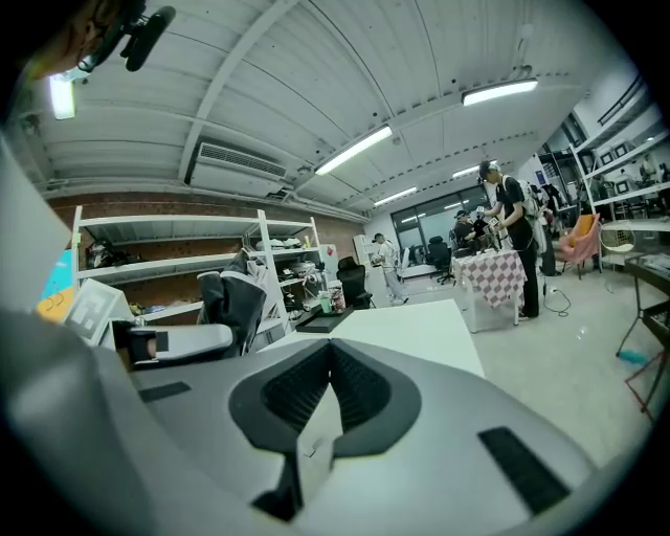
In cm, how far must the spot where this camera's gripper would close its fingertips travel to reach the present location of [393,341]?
49.3

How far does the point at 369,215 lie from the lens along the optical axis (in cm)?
566.1

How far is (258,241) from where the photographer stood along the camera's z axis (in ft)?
7.94

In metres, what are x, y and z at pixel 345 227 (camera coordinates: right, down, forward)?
(0.385, -1.182, 5.035)

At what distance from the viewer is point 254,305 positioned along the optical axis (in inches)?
7.06

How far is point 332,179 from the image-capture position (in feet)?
10.44

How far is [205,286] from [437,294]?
3.70 metres

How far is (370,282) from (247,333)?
13.538ft

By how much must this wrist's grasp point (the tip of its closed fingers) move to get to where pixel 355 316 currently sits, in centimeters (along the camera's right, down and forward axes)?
(12.8, 24.5, 75.8)

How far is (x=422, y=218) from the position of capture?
4803 mm

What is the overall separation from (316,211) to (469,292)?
3364 millimetres

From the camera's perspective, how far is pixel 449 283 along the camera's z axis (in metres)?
3.40

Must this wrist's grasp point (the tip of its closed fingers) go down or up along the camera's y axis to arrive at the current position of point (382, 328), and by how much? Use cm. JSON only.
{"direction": "down", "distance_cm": 21.9}

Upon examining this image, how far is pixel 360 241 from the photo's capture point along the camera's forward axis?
5059mm

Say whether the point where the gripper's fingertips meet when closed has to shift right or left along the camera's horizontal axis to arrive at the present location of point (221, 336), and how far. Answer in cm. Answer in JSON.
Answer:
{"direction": "left", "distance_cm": 10.0}

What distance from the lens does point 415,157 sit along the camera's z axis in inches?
109.65

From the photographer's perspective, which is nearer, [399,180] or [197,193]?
[197,193]

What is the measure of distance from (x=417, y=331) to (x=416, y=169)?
4160mm

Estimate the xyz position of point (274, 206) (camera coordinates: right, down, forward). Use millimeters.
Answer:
(-1176, -1139, 2930)

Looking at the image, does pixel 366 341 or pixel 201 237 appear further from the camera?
pixel 201 237

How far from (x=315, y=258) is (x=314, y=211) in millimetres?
1467

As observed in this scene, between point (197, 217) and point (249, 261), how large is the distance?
1746 millimetres

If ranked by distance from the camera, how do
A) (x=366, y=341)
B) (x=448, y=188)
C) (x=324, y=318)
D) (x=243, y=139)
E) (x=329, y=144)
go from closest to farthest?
(x=366, y=341)
(x=324, y=318)
(x=243, y=139)
(x=329, y=144)
(x=448, y=188)

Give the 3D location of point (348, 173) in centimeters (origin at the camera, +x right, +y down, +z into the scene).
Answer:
(29.5, -191.6, 305.8)

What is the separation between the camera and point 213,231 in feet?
5.71

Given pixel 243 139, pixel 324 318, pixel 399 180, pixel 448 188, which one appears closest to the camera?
pixel 324 318
